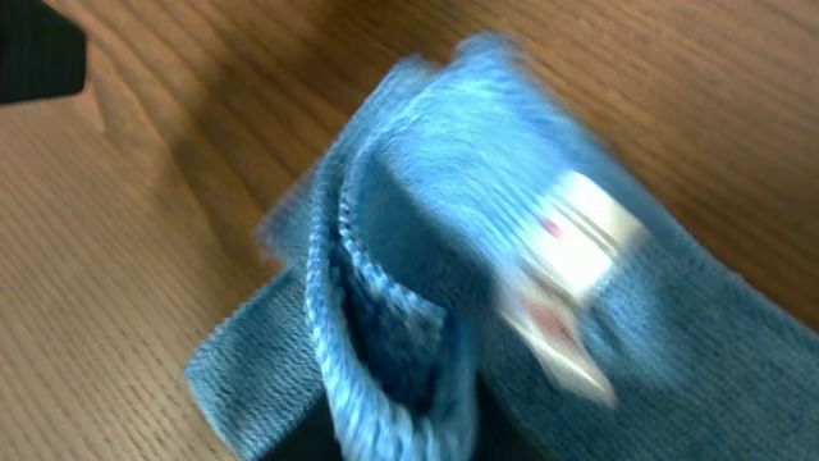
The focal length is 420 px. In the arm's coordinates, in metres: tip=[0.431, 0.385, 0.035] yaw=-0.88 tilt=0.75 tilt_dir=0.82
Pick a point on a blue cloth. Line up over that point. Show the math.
Blue cloth: pixel (467, 178)
Where the gripper would land: (420, 376)
Error right in the image ≈ 0.017 m
Error up in the image ≈ 0.061 m
Image right, in the arm's axes = (cos(yaw), sin(yaw)) = (cos(-0.88), sin(-0.88)) = (0.637, -0.771)
Image up, in the arm's axes = (-sin(yaw), cos(yaw)) = (0.771, 0.637)
Move = error right × image right + error up × image up = 0.017 × (0.637, -0.771) + 0.061 × (0.771, 0.637) = (0.058, 0.026) m
Target = tip + move = (0.431, 0.385) + (0.058, 0.026) = (0.489, 0.411) m
Distance to move = √(0.058² + 0.026²) = 0.064 m
Lined up already (within 0.02 m)? 0.064 ≥ 0.02, so no
